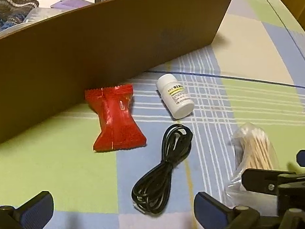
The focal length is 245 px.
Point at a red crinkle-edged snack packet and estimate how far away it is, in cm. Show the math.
Location: (116, 118)
Endpoints: (110, 86), (120, 150)
Span in pixels = √((120 - 110)² + (150 - 86)²) = 65 px
Real span ≈ 6.6 cm
Distance = focal length · real span / span in pixels = 245 · 6.6 / 65 = 24.9 cm
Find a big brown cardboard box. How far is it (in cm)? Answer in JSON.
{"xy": [71, 58], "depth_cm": 20.0}
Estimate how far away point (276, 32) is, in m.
0.397
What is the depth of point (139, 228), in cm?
20.6
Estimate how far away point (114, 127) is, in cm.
22.9
